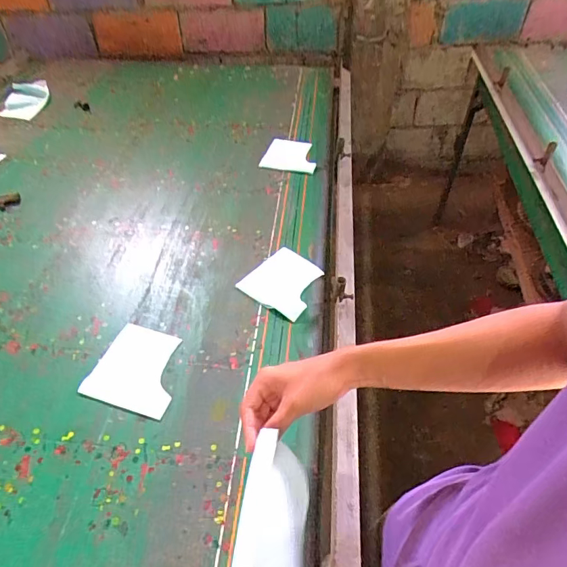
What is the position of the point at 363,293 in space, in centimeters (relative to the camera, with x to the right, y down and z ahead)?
(40.0, 5.3, 216.8)

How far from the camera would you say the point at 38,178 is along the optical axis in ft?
4.195

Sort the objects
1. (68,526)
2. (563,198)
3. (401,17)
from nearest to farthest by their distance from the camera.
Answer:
(68,526) < (563,198) < (401,17)

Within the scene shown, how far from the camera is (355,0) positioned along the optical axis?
186.9 cm

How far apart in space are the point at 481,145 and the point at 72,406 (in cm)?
254.4

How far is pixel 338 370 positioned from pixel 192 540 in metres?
0.316

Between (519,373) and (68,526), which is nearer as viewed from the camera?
(519,373)

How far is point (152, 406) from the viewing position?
71.6 centimetres

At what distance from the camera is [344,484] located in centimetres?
63.1

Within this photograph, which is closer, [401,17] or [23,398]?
[23,398]

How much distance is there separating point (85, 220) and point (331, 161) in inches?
26.10

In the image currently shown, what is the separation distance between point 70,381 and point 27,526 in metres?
0.225

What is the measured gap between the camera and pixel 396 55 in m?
2.182

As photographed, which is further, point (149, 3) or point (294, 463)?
point (149, 3)

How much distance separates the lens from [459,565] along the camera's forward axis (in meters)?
0.331

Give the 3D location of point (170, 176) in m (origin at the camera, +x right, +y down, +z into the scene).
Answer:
(-0.316, -0.301, 1.209)

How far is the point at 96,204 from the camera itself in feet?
3.691

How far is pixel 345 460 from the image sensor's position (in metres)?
0.651

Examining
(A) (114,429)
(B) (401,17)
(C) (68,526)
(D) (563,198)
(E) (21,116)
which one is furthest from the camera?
(B) (401,17)

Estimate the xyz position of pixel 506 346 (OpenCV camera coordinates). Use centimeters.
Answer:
(24.1, 6.8, 46.5)

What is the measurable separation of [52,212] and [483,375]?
107.1cm

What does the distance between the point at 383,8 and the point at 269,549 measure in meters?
2.471

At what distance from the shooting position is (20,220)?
3.554 feet
